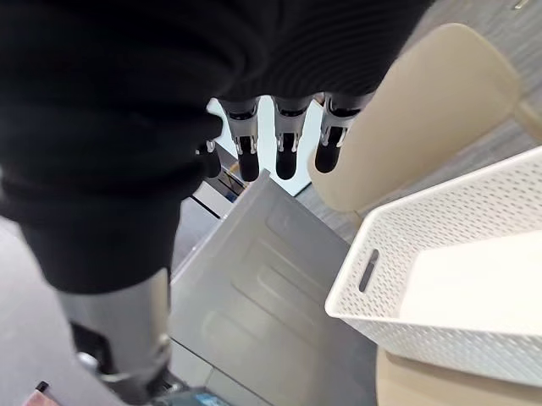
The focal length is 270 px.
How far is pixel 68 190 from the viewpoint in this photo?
6.1cm

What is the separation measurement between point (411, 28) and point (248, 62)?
48 mm

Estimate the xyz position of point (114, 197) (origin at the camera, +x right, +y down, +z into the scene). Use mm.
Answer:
(-35, -4, 65)

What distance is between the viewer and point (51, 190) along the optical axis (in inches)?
2.40

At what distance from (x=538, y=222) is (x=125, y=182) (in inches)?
23.97

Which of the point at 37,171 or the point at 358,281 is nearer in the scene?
the point at 37,171

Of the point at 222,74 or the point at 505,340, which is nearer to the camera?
the point at 222,74

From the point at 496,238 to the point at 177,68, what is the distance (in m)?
0.62

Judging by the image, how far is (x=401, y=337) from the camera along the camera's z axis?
0.42 m

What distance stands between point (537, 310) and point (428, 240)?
22.3cm

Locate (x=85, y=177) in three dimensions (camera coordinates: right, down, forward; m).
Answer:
(-0.039, -0.009, 0.060)

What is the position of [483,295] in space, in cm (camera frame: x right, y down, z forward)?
(37.4, 13.2, 44.3)

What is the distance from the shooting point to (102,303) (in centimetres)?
10.0

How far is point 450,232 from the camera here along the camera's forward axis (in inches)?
21.07

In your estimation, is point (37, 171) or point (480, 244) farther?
point (480, 244)

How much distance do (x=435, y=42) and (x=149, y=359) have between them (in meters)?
0.73

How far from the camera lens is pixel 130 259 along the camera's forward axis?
0.09 m

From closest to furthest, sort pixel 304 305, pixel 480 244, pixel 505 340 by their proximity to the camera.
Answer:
pixel 505 340
pixel 480 244
pixel 304 305

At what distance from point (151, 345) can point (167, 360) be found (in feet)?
0.14

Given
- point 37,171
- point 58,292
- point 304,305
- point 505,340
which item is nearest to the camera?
point 37,171

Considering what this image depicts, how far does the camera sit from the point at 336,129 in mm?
166

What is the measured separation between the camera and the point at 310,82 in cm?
8.8

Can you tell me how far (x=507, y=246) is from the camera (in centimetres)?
45.7
